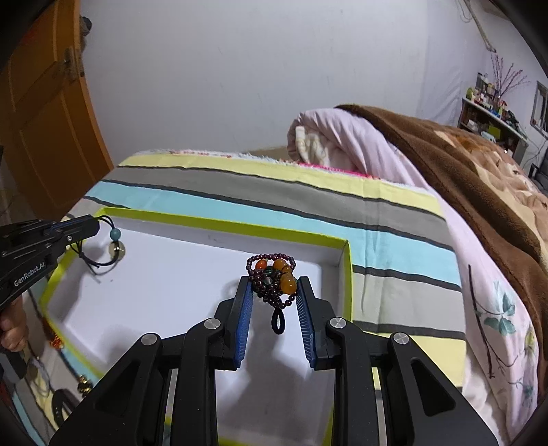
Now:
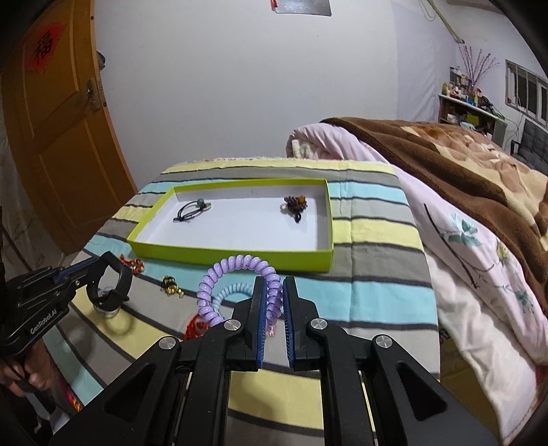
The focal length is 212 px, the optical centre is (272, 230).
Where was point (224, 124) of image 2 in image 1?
[220, 98]
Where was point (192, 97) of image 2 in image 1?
[186, 66]
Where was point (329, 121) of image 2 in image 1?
[348, 108]
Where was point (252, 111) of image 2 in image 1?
[254, 85]
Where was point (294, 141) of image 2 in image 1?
[298, 128]
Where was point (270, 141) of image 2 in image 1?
[271, 121]
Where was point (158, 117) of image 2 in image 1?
[145, 86]
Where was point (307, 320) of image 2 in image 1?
on the gripper
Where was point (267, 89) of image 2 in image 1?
[274, 62]
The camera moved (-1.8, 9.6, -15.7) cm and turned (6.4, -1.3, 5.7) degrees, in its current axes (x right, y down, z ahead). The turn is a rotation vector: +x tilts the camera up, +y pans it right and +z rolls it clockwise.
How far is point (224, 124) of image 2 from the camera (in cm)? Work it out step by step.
Match in image 1: (220, 98)
Lens distortion: too large to triangulate
Depth ~ 117.8 cm
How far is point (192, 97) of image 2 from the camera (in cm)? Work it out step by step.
Match in image 1: (186, 66)
Lens distortion: too large to triangulate
Depth ~ 101.4 cm
